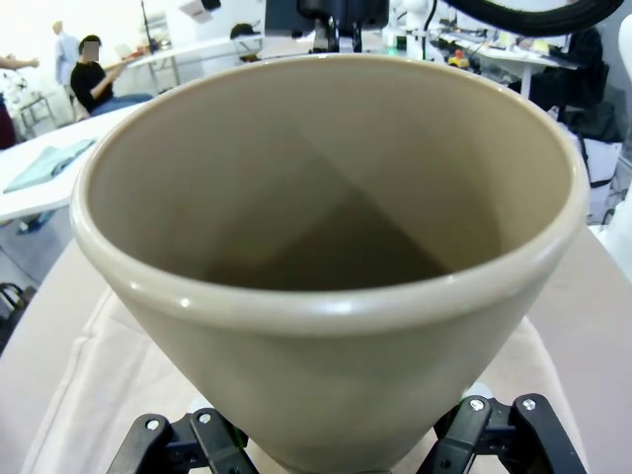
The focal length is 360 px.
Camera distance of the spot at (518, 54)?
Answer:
Somewhere near 143.5 cm.
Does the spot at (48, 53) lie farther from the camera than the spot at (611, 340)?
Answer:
Yes.
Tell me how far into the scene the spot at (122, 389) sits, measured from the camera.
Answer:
I'd say 19.9 cm.
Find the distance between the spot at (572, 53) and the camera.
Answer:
Its depth is about 142.7 cm.
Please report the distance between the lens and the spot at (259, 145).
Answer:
10.6 cm.
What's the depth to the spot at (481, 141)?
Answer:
About 8.7 cm.
